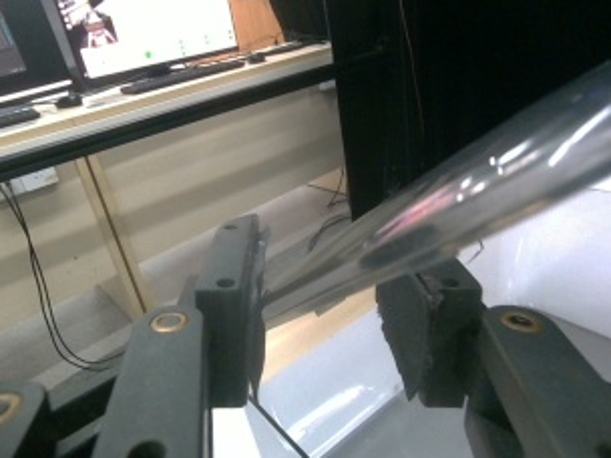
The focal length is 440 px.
please estimate depth for the lid seen at column 537, row 147
a. 12.7 centimeters b. 6.0 centimeters
b. 6.0 centimeters
What's the depth of the spot at pixel column 573, row 21 in this frame?
a. 107.9 centimeters b. 52.4 centimeters
a. 107.9 centimeters
Let me know the depth of the spot at pixel column 483, row 434.
a. 32.0 centimeters b. 14.9 centimeters c. 68.6 centimeters d. 7.0 centimeters
d. 7.0 centimeters
How far is the spot at pixel column 137, row 203 from me, looking through this camera?
a. 78.2 centimeters b. 227.0 centimeters c. 133.3 centimeters
c. 133.3 centimeters
